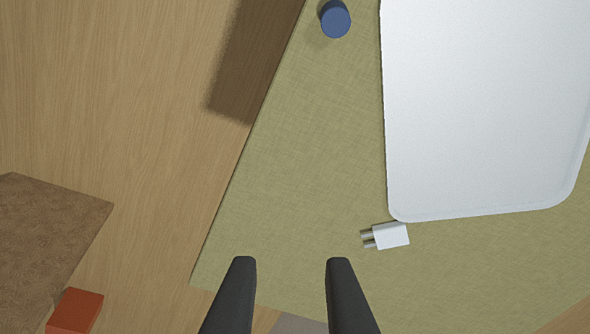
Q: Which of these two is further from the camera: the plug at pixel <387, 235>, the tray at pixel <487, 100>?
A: the plug
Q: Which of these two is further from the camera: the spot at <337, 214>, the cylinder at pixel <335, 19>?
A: the spot at <337, 214>
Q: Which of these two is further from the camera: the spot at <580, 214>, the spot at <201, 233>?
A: the spot at <201, 233>
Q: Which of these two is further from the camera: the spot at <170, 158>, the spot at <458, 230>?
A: the spot at <170, 158>
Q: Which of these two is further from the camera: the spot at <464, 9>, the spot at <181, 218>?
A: the spot at <181, 218>
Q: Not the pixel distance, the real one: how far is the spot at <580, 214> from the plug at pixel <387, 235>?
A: 10 inches
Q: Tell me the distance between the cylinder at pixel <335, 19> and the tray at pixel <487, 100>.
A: 8 inches
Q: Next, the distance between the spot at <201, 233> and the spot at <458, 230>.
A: 48 inches
